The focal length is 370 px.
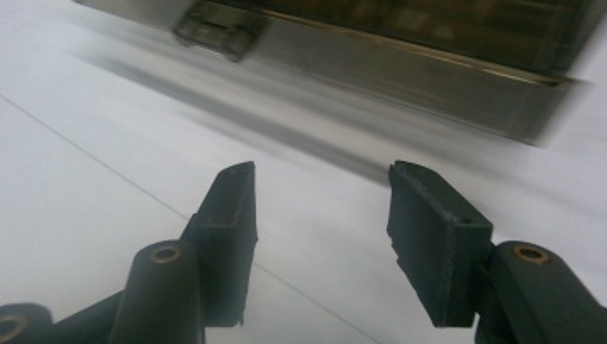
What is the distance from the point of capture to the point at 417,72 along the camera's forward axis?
0.149m

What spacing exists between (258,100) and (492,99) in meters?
0.105

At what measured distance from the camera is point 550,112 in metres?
0.133

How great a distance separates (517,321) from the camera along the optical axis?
6.0 cm

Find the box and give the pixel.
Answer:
[406,26]

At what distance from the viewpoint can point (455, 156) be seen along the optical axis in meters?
0.153

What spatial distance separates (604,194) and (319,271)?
0.107 meters

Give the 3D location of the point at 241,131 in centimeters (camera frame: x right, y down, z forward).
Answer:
(-3.1, -2.0, 18.1)

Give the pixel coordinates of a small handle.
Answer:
(216, 26)

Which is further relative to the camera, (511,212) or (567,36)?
(511,212)

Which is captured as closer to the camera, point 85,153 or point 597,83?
point 597,83

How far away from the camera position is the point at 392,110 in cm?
16.8

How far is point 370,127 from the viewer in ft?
0.546

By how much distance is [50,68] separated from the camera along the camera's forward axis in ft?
0.771

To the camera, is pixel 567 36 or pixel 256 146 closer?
pixel 567 36

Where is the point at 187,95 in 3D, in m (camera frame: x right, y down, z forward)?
(-0.064, -0.042, 0.199)

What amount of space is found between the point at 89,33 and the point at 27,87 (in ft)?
0.174

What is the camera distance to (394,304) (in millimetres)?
136

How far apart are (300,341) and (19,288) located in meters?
0.141
